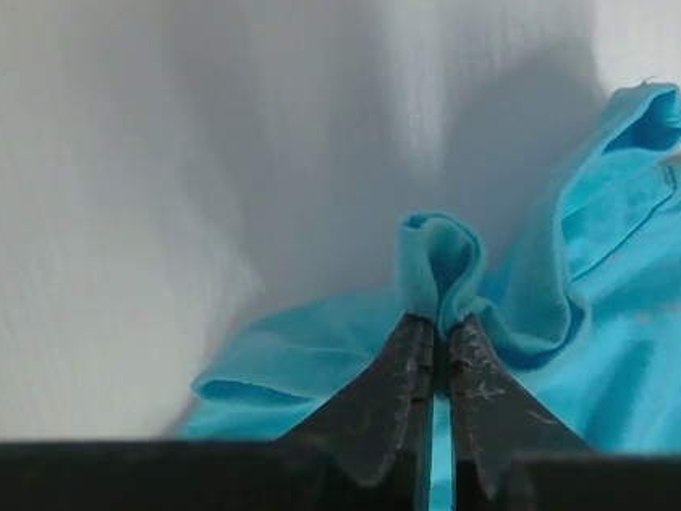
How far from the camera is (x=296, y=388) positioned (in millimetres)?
223

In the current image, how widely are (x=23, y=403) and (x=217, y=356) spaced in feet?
0.233

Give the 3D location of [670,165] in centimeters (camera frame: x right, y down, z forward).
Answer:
(10.5, -2.9, 20.8)

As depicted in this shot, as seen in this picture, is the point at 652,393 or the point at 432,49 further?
the point at 652,393

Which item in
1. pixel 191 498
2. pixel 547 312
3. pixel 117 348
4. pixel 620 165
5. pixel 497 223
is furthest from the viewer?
pixel 117 348

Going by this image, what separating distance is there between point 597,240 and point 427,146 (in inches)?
2.44

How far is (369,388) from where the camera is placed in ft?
0.327

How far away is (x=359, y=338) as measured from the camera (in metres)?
0.223

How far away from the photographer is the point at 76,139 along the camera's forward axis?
22.8cm

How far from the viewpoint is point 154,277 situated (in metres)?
0.242

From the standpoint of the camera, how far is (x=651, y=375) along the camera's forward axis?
0.228 meters

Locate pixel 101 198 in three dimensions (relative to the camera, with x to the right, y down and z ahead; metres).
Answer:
(-0.074, -0.018, 0.234)

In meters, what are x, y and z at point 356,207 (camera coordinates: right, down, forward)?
(0.006, -0.016, 0.227)

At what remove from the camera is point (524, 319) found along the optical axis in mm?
175

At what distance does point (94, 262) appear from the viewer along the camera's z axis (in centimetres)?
24.2

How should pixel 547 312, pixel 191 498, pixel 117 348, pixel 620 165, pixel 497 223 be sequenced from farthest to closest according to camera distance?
pixel 117 348, pixel 497 223, pixel 620 165, pixel 547 312, pixel 191 498

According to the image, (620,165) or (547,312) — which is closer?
(547,312)

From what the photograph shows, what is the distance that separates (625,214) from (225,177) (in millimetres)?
128

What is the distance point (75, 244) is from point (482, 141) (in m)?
0.136

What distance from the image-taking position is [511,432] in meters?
0.081

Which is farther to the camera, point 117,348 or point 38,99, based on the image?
point 117,348

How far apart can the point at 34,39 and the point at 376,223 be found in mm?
115

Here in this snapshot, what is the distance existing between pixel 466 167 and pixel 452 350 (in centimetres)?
11.1
